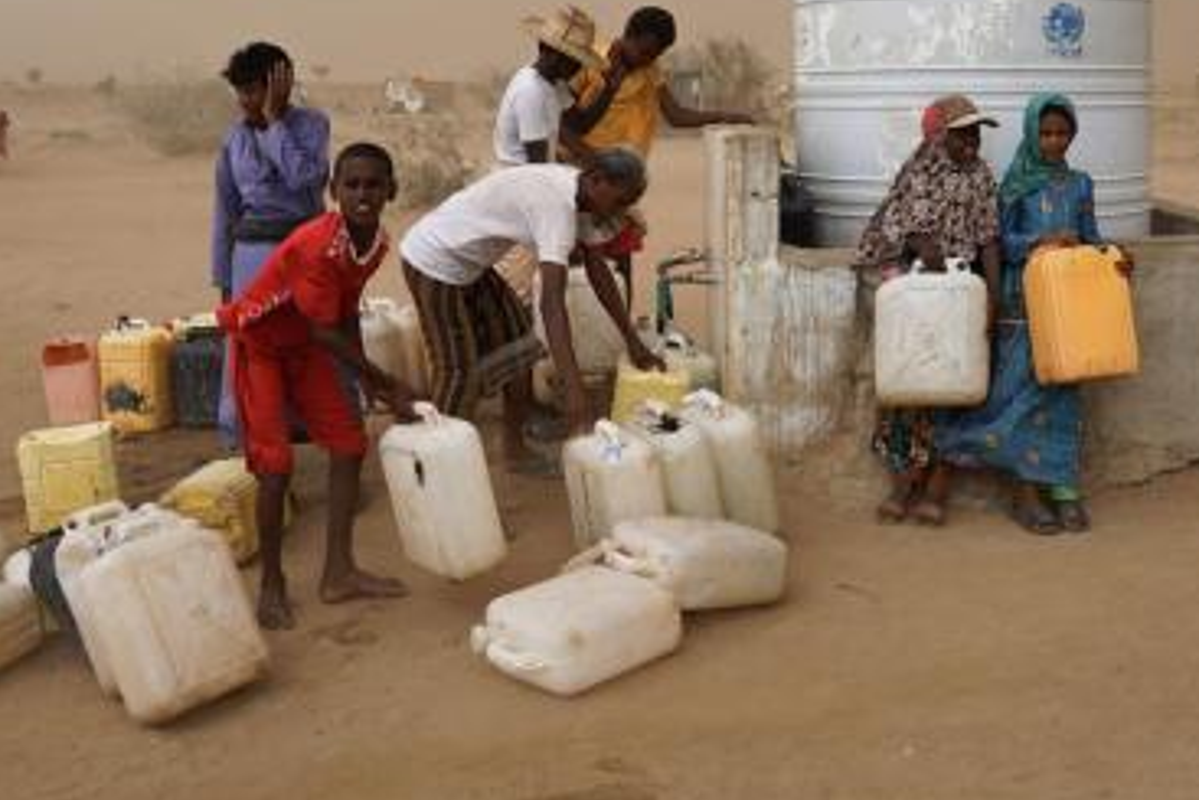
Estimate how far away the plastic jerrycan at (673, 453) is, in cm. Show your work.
Endpoints: (659, 403), (703, 518)
True size ≈ 37.2 cm
Size in the image = sqrt((703 - 659)^2 + (518 - 403)^2) = 123 px
Focal length ≈ 1400 px
Distance = focal length * true size / size in the image = 1400 * 37.2 / 123 = 423.4 cm
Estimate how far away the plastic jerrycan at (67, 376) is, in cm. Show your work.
Endpoints: (66, 338), (75, 425)
True size ≈ 36.7 cm
Size in the image = sqrt((75 - 66)^2 + (425 - 338)^2) = 87 px
Distance = focal length * true size / size in the image = 1400 * 36.7 / 87 = 590.6 cm
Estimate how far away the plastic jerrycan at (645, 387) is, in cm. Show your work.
Endpoints: (612, 391), (688, 391)
True size ≈ 25.9 cm
Size in the image = 688 - 612 = 76 px
Distance = focal length * true size / size in the image = 1400 * 25.9 / 76 = 477.1 cm
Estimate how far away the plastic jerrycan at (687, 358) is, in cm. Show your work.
Endpoints: (657, 332), (717, 389)
True size ≈ 30.0 cm
Size in the image = sqrt((717 - 657)^2 + (389 - 332)^2) = 83 px
Distance = focal length * true size / size in the image = 1400 * 30.0 / 83 = 506.0 cm
